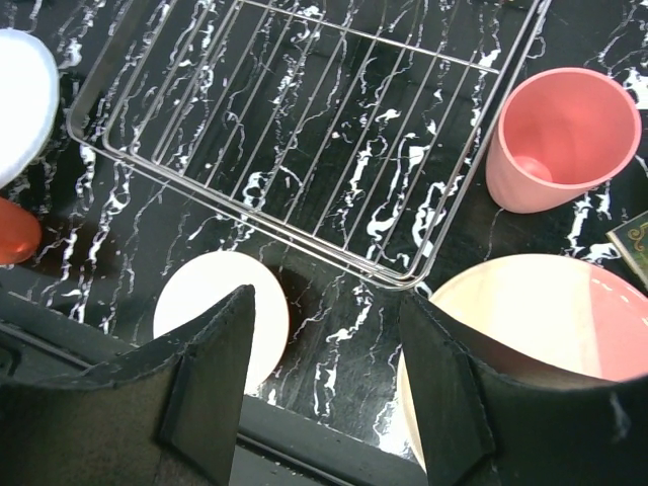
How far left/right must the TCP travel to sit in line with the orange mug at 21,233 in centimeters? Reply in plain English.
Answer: Best guess: 32.3 cm to the left.
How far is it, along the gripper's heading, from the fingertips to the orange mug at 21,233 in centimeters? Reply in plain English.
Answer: Around 20.0 cm forward.
